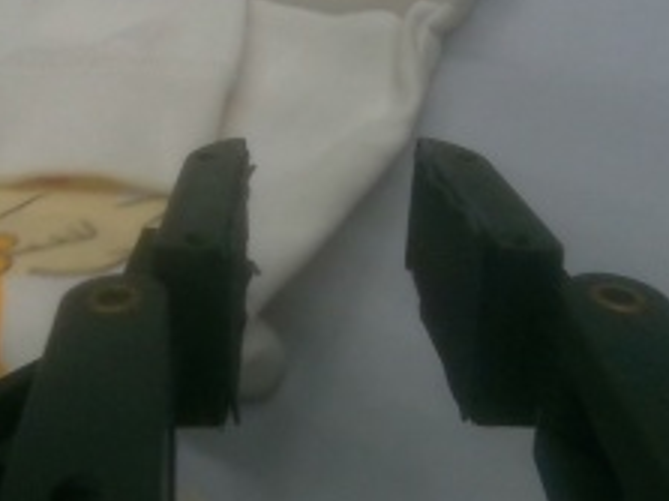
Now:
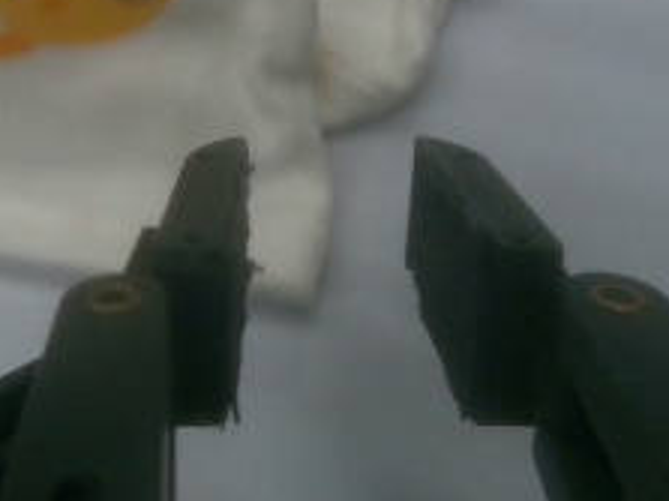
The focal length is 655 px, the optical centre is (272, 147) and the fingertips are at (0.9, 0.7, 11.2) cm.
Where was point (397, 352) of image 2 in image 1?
[396, 352]
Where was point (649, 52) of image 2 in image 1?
[622, 98]
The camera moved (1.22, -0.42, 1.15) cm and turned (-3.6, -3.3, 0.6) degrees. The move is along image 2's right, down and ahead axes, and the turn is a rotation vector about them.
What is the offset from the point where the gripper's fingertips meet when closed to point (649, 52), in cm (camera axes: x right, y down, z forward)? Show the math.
Same point in image 1: (622, 98)
Lens distortion: small
With the camera's turn undone = (622, 98) rotated by (3.6, 3.3, -0.6) degrees = (674, 50)
Shift in x = 674 − 649 = 25 px
Pixels from centre = 674 − 272 = 402 px
Depth = (focal length × move right − pixels from centre × move ahead) ÷ shift = (655 × 1.22 − 402 × 1.15) ÷ 25 = (799.1 − 462.3) ÷ 25 = 336.8 ÷ 25 = 13.5 cm
Right of the camera = (x − centre x) × depth ÷ focal length = (649 − 272) × 13.5 ÷ 655 = 7.8 cm
Down from the camera = (y − centre y) × depth ÷ focal length = (52 − 147) × 13.5 ÷ 655 = -2.0 cm
From the fingertips = (right, down, depth) − fingertips = (7.8, -2.0, 13.5) − (0.9, 0.7, 11.2) = (6.9, -2.7, 2.3) cm
Is that point where the fingertips would close? no
